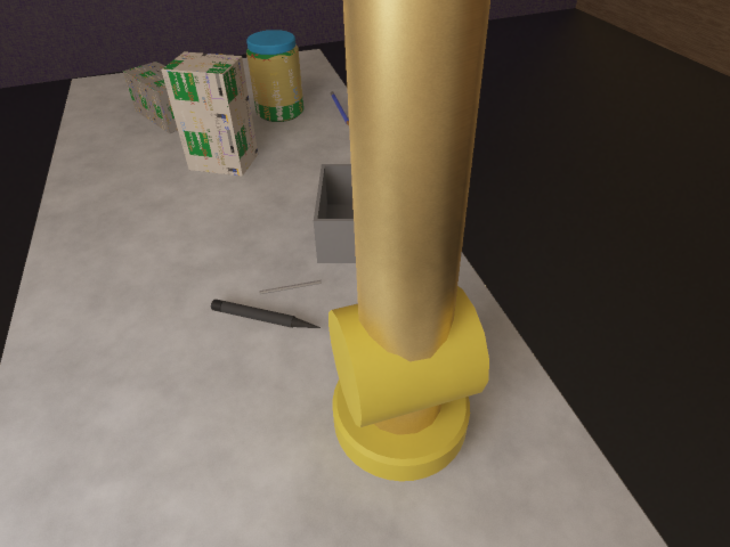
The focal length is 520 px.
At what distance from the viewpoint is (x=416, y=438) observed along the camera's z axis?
1.441 ft

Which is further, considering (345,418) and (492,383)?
(492,383)

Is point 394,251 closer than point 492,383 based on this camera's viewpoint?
Yes

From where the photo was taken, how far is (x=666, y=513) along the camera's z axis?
1284mm

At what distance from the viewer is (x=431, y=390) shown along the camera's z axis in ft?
1.267

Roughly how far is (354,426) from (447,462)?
0.283 ft

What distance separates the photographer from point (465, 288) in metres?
0.620

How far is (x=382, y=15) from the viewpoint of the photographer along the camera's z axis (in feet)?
0.763

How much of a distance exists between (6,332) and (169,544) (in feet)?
5.552

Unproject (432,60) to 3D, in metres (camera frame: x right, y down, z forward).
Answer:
(0.032, -0.099, 0.242)

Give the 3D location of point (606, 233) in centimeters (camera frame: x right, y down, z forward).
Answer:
(97.6, -16.4, 209.9)

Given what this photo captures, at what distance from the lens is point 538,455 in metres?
0.464

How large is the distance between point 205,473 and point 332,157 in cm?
54.2

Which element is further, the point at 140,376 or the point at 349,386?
the point at 140,376

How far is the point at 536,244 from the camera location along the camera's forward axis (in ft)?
6.727

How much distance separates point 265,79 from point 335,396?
0.621 metres

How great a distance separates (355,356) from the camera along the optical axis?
0.369 metres
